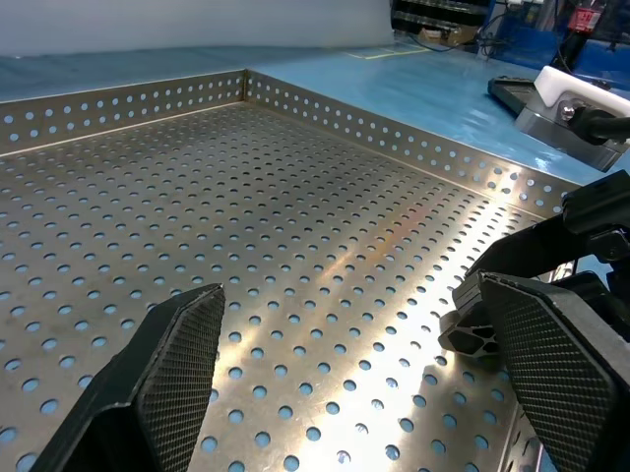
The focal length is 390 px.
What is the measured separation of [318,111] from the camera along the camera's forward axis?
17.09 inches

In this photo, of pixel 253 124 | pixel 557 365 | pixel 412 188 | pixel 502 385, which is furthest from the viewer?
pixel 253 124

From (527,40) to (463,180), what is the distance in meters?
0.989

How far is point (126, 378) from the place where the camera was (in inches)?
2.46

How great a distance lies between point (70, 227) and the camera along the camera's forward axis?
0.781ft

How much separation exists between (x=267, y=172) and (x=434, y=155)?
6.67 inches

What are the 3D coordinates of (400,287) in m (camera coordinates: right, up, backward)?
(0.052, -0.029, -0.241)

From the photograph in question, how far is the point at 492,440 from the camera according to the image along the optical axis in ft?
0.551

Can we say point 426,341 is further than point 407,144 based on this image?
No

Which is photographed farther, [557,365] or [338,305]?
[338,305]

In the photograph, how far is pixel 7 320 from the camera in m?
0.178

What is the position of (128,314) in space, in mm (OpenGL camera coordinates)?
(-95, -37, -193)

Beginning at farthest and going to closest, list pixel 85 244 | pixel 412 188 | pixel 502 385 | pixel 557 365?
pixel 412 188 > pixel 85 244 > pixel 502 385 > pixel 557 365

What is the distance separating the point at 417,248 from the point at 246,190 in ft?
0.457

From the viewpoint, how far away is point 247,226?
0.268m

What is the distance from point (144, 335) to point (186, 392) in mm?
15

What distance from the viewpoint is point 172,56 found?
1.917ft

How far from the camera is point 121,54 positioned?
0.549m

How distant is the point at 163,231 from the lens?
0.249 m

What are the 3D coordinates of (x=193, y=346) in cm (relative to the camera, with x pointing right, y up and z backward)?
(-2.6, -2.2, -8.1)

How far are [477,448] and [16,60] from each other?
24.10 inches

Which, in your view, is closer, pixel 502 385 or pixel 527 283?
pixel 527 283
